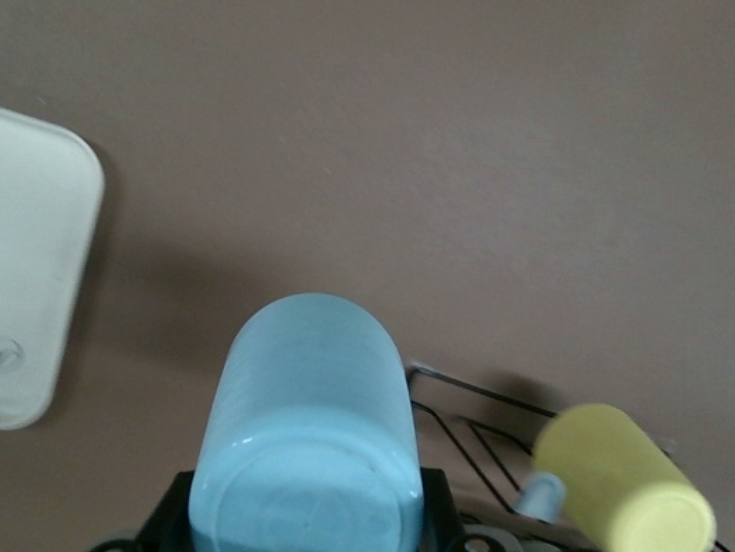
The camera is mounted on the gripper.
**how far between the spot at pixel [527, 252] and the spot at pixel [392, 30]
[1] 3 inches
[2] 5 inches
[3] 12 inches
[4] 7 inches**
[4] 7 inches

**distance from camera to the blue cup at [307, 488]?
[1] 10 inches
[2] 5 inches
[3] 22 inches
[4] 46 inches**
[2] 5 inches

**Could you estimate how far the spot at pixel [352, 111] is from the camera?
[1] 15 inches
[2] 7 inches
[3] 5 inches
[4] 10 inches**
[1] 15 inches

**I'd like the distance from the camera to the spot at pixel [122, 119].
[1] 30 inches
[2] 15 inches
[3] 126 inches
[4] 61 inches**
[2] 15 inches

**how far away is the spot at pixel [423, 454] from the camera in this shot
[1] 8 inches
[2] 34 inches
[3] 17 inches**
[3] 17 inches

